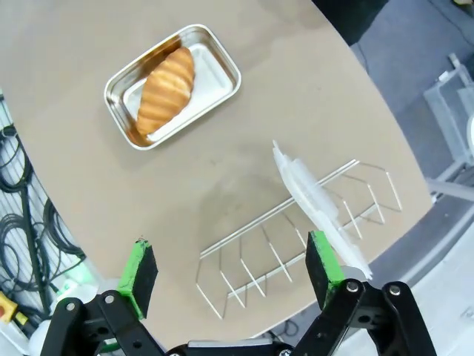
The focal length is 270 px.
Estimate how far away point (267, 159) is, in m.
0.419
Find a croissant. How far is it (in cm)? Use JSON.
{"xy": [168, 84], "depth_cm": 36.2}
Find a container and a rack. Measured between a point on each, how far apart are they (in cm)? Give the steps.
Container: at (218, 79), depth ≈ 40.3 cm
Rack: at (341, 173), depth ≈ 42.1 cm
Offset across the image ≈ 25.0 cm
Depth offset = 42.1 - 40.3 = 1.8 cm
Straight-line distance = sqrt(offset across the image^2 + depth offset^2) = sqrt(25.0^2 + 1.8^2) = 25.1 cm
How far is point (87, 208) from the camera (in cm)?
42.7
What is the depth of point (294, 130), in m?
0.414
